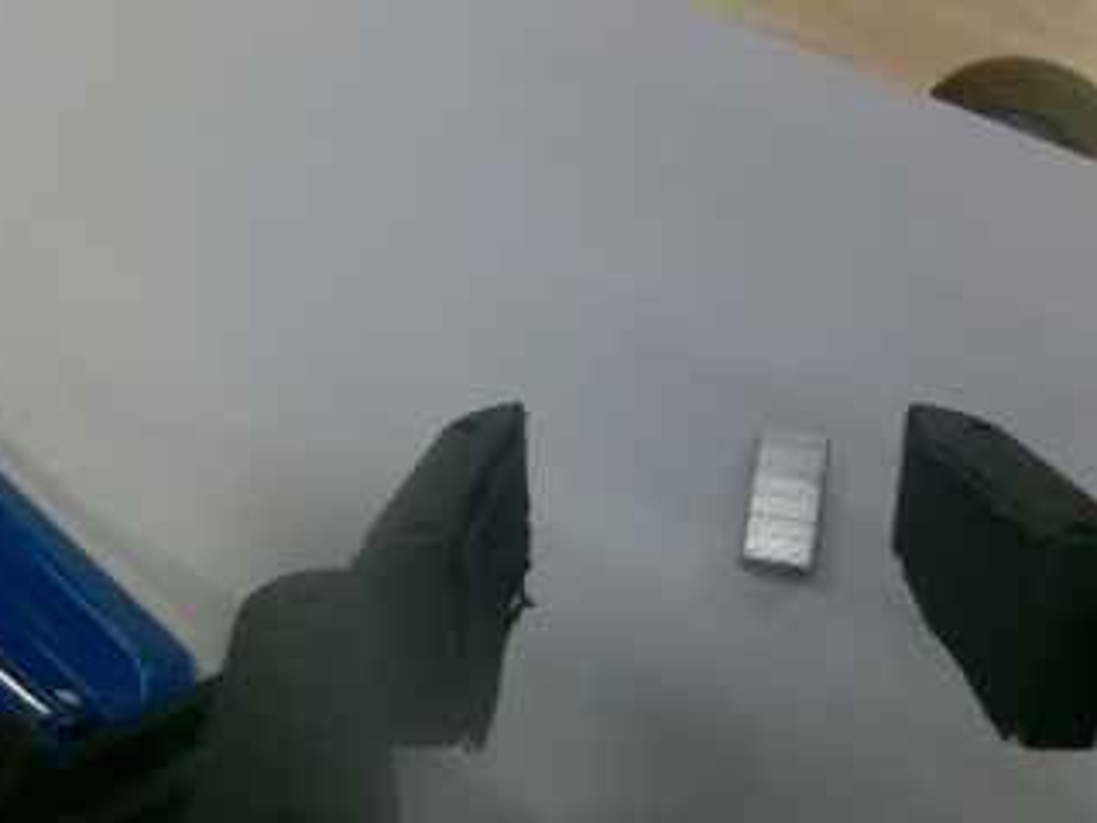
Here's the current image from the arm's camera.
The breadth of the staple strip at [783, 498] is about 12 millimetres.
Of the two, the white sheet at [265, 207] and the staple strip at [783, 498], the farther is the white sheet.
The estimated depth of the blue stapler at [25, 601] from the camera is 130 millimetres.
